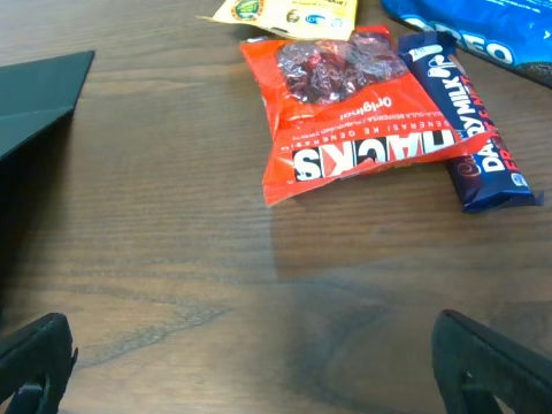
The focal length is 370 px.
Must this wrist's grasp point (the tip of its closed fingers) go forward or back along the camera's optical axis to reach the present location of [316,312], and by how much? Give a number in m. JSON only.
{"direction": "forward", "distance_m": 0.095}

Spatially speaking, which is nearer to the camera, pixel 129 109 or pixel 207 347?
pixel 207 347

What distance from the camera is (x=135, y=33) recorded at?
1.116 ft

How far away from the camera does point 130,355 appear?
0.188 m

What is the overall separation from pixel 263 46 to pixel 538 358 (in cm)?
24.3

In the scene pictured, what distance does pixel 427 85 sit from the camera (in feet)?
0.779

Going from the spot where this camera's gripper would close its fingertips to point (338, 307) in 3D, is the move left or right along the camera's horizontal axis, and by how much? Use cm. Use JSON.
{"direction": "right", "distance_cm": 3.9}

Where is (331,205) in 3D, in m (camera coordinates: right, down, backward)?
(0.032, -0.001, -0.220)

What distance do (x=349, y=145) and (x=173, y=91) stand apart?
6.29 inches

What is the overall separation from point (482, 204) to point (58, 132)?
0.298 meters

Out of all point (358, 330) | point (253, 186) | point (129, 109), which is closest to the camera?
point (358, 330)

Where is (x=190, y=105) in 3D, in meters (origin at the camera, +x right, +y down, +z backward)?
(-0.066, -0.078, -0.280)

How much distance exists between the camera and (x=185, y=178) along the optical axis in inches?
9.58

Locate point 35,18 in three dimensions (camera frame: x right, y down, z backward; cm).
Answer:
(-26.3, -20.5, -38.3)

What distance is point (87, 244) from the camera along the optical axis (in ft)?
0.743

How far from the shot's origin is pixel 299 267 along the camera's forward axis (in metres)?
0.203

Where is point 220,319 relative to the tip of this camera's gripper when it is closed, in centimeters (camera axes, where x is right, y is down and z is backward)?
(-2.1, 2.4, -9.9)

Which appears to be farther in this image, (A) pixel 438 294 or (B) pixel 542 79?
(B) pixel 542 79

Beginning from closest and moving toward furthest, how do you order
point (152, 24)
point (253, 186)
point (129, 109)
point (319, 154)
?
point (319, 154), point (253, 186), point (129, 109), point (152, 24)

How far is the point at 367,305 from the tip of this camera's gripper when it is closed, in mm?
109

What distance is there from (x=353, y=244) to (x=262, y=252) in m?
0.050

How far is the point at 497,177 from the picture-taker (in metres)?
0.199

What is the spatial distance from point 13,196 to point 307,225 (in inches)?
8.41

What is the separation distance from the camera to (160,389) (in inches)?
7.04

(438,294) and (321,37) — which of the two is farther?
(321,37)

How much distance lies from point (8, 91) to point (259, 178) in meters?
0.264

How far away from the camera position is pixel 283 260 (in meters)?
0.206
